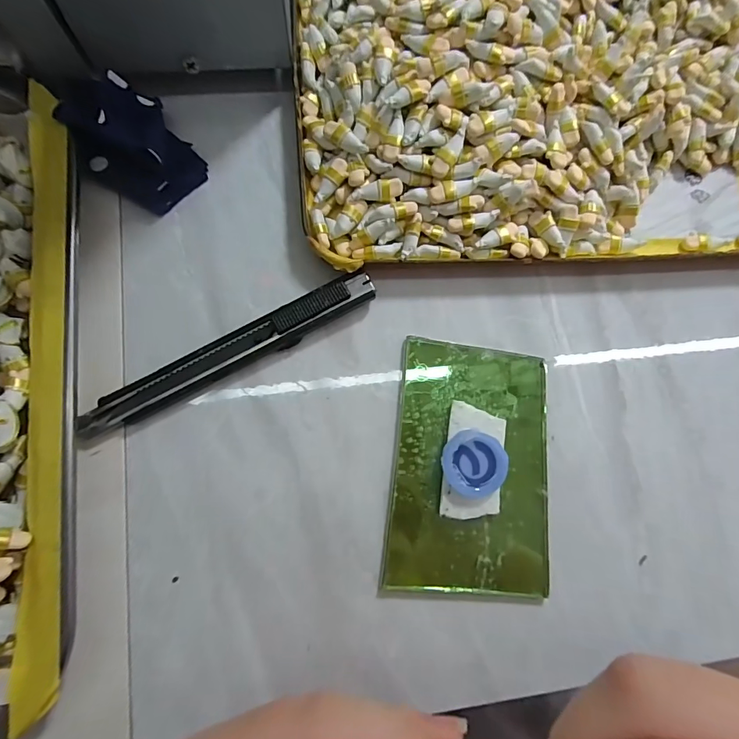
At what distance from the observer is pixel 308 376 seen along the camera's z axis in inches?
7.24

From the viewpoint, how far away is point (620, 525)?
18.1 cm

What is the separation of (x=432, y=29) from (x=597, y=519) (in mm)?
226

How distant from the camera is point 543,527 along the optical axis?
0.572 feet

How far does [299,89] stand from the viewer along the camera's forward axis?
19.3 centimetres

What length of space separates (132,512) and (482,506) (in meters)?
0.145

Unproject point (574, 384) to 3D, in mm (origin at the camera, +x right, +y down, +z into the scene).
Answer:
(95, 7, 192)

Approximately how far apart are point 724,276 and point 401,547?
20.4 cm

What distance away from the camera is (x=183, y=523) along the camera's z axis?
6.74 inches

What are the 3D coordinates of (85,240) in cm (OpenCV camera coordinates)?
(-12.7, -5.8, 18.5)

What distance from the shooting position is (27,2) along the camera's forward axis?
155 mm

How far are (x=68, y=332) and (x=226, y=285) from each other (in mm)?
63

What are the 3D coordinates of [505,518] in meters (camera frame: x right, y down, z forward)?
(0.058, 0.063, 0.174)

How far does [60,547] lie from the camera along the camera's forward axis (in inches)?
5.73

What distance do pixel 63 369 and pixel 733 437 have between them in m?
0.290

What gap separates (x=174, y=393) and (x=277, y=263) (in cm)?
7.3

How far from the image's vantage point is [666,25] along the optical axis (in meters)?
0.201

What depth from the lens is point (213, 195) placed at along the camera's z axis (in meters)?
0.194
